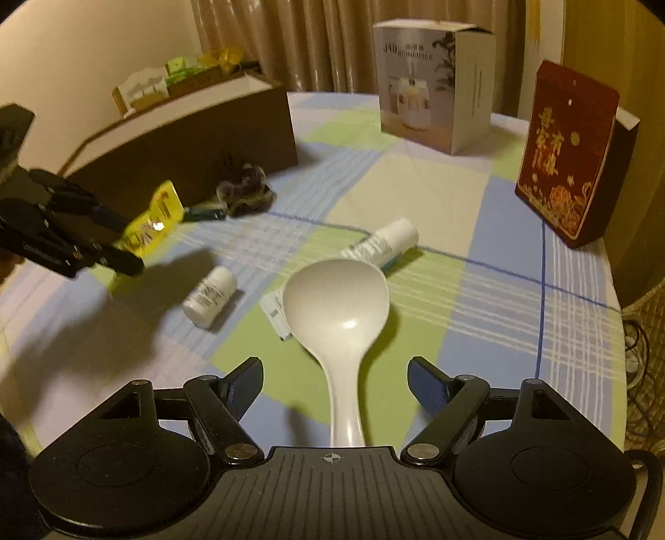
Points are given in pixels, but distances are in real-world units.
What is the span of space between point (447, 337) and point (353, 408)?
3.54 inches

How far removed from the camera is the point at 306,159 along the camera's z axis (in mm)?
415

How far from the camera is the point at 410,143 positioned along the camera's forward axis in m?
0.42

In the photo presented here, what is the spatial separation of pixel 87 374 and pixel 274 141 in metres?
0.34

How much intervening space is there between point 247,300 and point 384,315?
4.89 inches

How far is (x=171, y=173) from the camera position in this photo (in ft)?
1.10

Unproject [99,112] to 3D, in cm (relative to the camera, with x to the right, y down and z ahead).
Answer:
(-131.7, -98.3, 120.4)

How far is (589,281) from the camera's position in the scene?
21.8 centimetres

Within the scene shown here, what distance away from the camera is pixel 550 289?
222 millimetres

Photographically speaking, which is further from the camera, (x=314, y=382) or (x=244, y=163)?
(x=244, y=163)

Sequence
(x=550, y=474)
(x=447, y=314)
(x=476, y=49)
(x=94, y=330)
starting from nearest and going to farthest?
(x=550, y=474) < (x=447, y=314) < (x=94, y=330) < (x=476, y=49)

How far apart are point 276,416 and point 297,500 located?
0.500ft

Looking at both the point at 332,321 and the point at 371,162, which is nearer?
the point at 332,321

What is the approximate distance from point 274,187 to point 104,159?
22.2 cm

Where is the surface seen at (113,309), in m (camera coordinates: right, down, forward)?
(-0.226, 0.027, 0.267)

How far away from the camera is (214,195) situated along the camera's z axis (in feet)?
1.26

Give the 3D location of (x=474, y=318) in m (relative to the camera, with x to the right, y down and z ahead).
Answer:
(0.109, 0.026, 0.216)

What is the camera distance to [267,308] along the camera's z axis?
9.62 inches

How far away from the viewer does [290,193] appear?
1.176 ft

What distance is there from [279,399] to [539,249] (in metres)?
0.27

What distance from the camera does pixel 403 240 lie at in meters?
0.25

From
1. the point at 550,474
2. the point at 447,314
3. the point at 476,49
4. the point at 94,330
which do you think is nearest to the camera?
the point at 550,474

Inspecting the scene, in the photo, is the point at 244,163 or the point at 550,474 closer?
the point at 550,474
